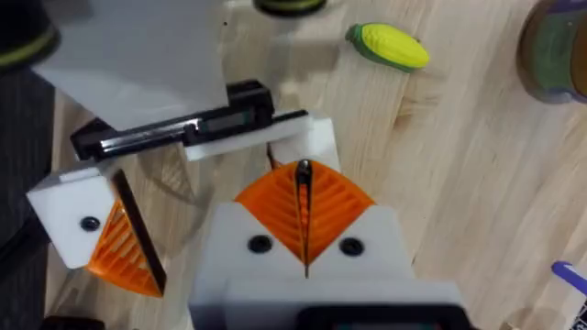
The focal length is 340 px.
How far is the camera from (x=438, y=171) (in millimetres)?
424

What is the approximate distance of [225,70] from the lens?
35.0 cm

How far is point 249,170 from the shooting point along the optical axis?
387mm

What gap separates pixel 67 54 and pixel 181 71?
38 millimetres

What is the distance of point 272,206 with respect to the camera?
0.148 m

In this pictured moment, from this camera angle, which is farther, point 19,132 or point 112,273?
point 19,132

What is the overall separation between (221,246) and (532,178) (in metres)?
0.471

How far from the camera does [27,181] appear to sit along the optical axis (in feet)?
3.959

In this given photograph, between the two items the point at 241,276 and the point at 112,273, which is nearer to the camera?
the point at 241,276

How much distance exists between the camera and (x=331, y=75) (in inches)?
14.49

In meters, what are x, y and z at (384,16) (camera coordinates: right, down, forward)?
(0.093, -0.153, 0.357)

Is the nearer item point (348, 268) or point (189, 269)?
point (348, 268)

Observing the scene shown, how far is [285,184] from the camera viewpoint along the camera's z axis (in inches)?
6.35

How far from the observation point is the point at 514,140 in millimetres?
426

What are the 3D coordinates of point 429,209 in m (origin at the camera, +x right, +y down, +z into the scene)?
(0.173, 0.065, 0.438)

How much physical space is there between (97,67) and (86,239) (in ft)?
0.432

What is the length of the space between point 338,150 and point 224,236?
0.280 m
